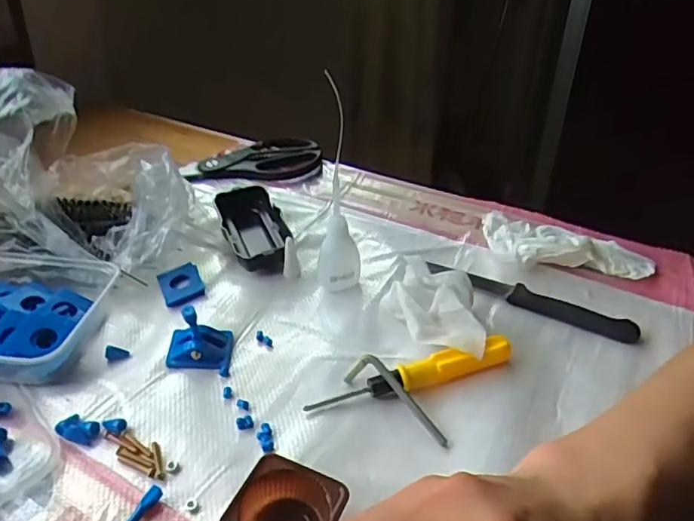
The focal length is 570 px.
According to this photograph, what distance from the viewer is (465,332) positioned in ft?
1.31

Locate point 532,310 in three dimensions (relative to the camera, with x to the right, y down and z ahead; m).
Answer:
(0.145, 0.039, 0.450)

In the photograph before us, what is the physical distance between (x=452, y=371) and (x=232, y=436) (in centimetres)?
15.0

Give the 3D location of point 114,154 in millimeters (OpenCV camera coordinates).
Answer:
(-229, -104, 555)

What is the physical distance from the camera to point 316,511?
312mm

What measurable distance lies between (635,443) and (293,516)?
0.18m

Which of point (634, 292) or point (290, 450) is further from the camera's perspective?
point (634, 292)

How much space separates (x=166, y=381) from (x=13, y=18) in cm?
57.8

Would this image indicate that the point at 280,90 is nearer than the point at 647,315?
No

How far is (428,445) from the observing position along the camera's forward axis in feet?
1.16

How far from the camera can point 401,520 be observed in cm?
21.5

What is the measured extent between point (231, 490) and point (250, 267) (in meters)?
0.20

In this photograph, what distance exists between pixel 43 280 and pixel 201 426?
0.659 feet

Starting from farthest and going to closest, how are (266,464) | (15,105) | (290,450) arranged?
(15,105) > (290,450) > (266,464)

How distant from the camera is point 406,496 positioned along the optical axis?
0.23 metres

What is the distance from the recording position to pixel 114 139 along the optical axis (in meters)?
0.70

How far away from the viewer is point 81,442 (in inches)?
13.96

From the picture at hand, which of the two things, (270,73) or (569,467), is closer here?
(569,467)

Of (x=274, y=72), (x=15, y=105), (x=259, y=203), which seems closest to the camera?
(x=15, y=105)

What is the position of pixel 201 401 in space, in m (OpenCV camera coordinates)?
(-0.098, 0.095, 0.381)

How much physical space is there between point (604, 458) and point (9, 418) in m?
0.36

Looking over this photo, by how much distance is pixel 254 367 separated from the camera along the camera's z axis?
0.40m

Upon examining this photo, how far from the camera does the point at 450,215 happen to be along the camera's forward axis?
57.0 centimetres
